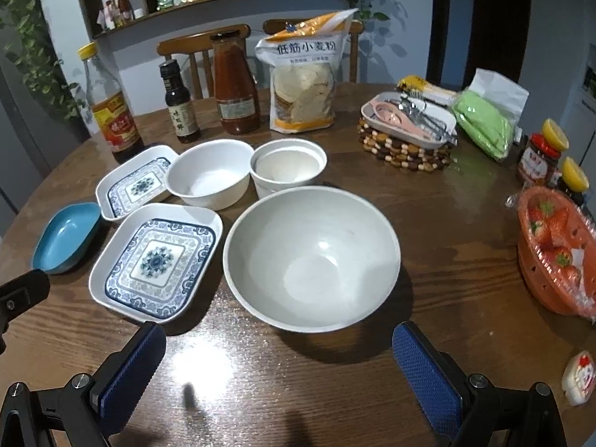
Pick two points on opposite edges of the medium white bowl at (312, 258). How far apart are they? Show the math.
Physical size ≈ 13.9 cm
Edge pixels: (223, 259), (400, 259)
Apparent size = 400 − 223 = 177 px
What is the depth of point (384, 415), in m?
0.173
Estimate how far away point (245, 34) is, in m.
0.901
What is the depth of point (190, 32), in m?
0.990
